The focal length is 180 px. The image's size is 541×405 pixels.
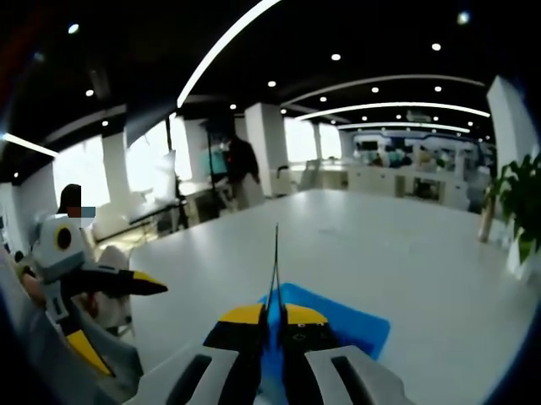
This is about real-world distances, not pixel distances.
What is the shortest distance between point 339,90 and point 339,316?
4.33 meters

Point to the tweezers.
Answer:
(275, 262)

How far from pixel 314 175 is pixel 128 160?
12.081ft

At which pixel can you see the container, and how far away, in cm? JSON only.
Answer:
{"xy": [338, 316], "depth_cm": 19.5}

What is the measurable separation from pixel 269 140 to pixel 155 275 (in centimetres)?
372.8

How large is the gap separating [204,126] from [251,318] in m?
2.10

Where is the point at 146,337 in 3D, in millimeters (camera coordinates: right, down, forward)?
(-210, 202, 194)

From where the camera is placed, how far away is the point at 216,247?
51.4 cm

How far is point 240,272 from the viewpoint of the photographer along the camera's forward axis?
0.38 metres

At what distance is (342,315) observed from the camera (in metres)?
0.19

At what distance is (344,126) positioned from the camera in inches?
187.83

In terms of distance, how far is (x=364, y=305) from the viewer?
0.24 metres

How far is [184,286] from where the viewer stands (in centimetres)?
34.0

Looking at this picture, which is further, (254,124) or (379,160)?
(379,160)

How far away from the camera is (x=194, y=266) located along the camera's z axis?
16.51 inches

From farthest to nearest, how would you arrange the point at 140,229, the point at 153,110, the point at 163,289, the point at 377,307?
the point at 140,229
the point at 153,110
the point at 377,307
the point at 163,289

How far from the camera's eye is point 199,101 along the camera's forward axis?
9.998 ft

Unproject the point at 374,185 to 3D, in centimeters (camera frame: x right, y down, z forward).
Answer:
(141.2, -43.5, 215.8)

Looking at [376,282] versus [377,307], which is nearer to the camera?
[377,307]
